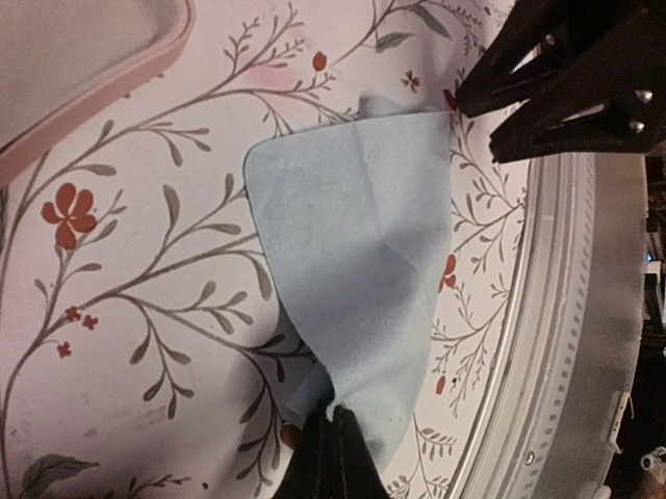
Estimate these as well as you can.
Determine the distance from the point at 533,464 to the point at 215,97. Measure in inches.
11.3
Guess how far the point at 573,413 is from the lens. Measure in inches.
9.2
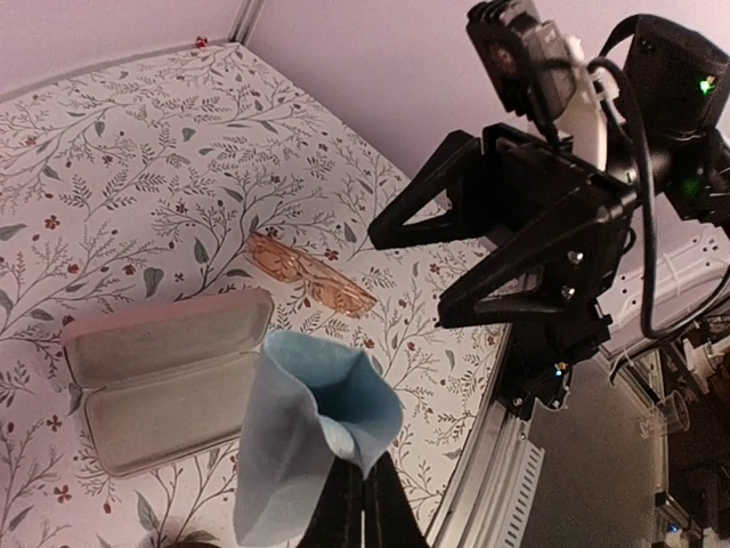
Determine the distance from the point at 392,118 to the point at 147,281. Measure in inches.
19.4
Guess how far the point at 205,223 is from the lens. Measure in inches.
15.5
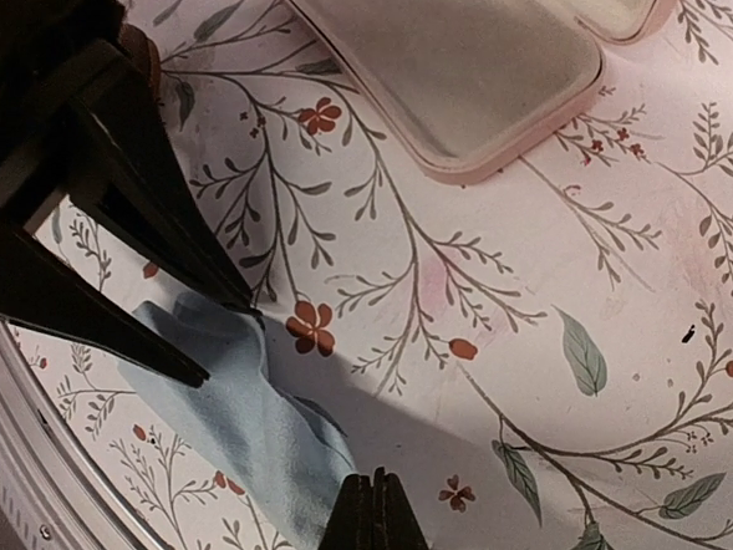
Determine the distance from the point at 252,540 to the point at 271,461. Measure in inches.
1.8
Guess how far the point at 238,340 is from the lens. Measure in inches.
5.5
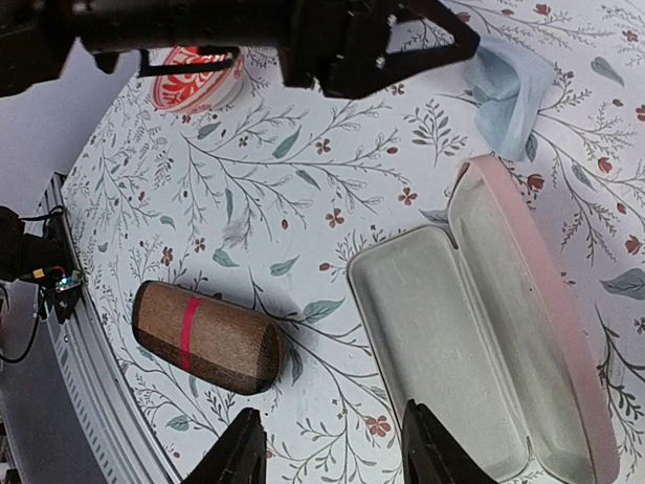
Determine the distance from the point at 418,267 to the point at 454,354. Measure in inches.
2.3
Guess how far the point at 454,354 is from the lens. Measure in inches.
7.7
